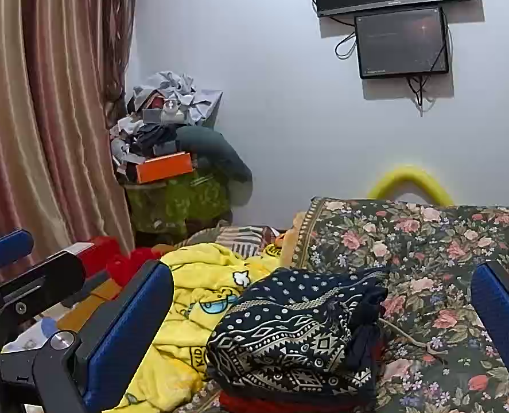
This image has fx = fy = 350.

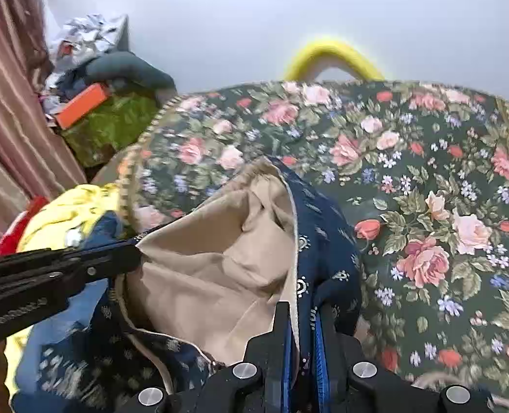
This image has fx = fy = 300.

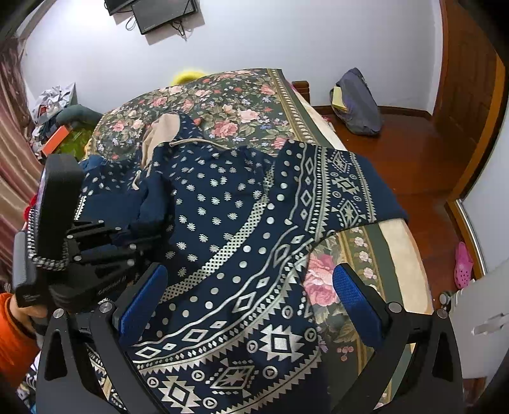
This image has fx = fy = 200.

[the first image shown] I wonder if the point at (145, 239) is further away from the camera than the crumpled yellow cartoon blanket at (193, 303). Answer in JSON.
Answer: {"answer": true}
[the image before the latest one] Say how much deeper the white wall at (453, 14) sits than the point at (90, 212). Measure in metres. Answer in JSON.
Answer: {"answer_m": 0.19}
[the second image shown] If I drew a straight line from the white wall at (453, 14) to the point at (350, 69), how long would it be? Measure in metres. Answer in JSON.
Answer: {"answer_m": 0.48}
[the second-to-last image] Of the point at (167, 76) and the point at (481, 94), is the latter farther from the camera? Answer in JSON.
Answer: {"answer": false}
